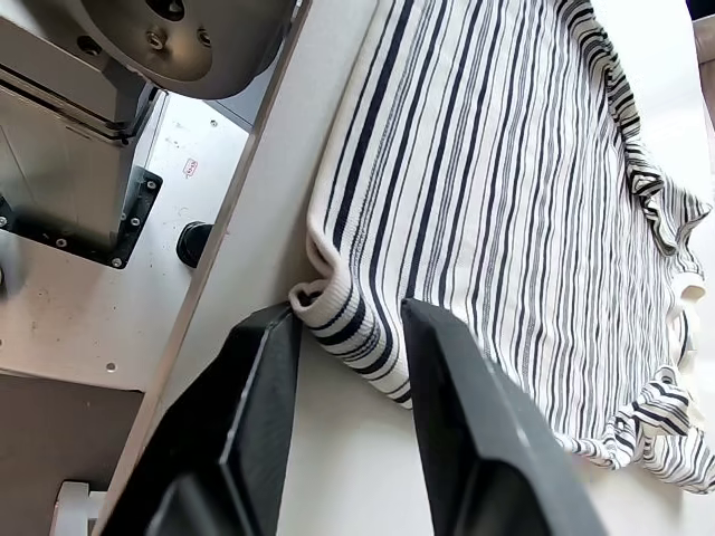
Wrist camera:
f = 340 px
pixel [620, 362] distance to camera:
22.8 centimeters
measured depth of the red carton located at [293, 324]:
Not in view
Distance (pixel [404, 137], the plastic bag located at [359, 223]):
Not in this picture
